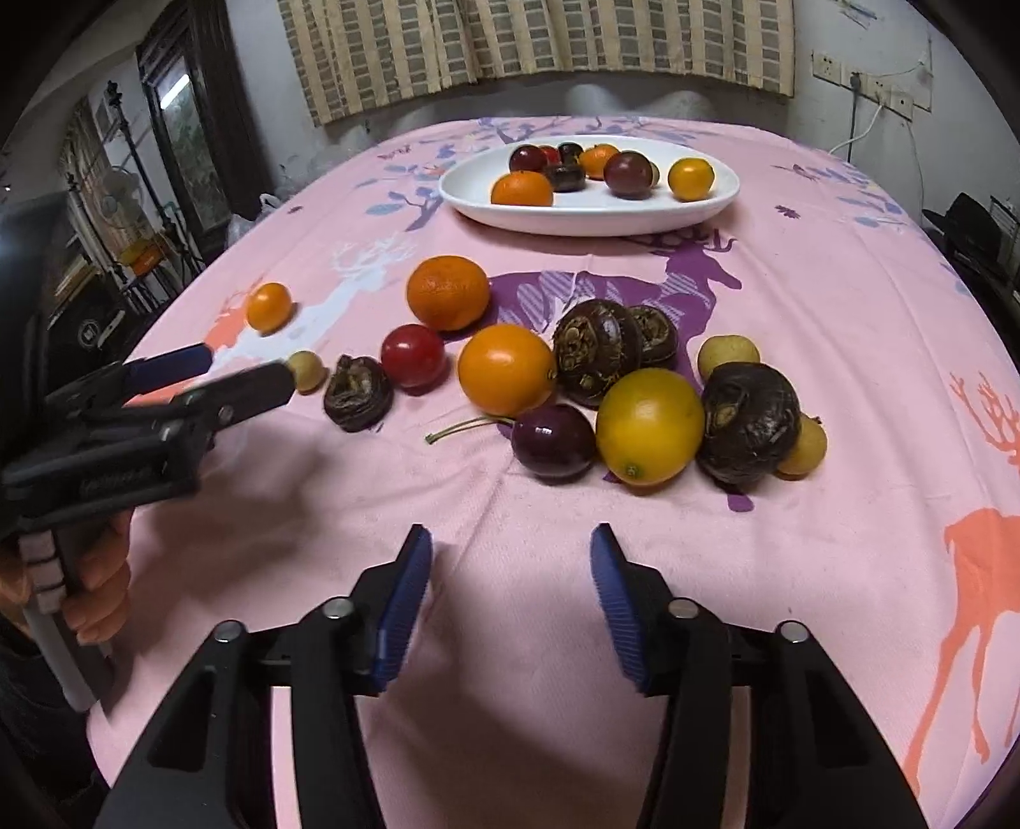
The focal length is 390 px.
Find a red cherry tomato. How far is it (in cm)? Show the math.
Pixel: (413, 356)
Opposite edges: (387, 376), (442, 340)
Apparent size = √((442 - 387)² + (376 - 340)²) = 66 px
Actual size ≈ 3.0 cm
Depth = focal length × actual size / apparent size = 390 × 3.0 / 66 = 17.7 cm
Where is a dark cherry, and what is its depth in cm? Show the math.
Pixel: (554, 442)
Opposite edges: (517, 460), (592, 426)
Apparent size = √((592 - 517)² + (460 - 426)²) = 82 px
Actual size ≈ 2.8 cm
Depth = focal length × actual size / apparent size = 390 × 2.8 / 82 = 13.3 cm
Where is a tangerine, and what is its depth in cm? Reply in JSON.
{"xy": [447, 291], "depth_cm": 18.2}
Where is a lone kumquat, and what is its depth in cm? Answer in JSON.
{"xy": [269, 306], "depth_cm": 23.6}
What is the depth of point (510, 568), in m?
0.125
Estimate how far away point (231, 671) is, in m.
0.050
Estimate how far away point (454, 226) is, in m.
0.281
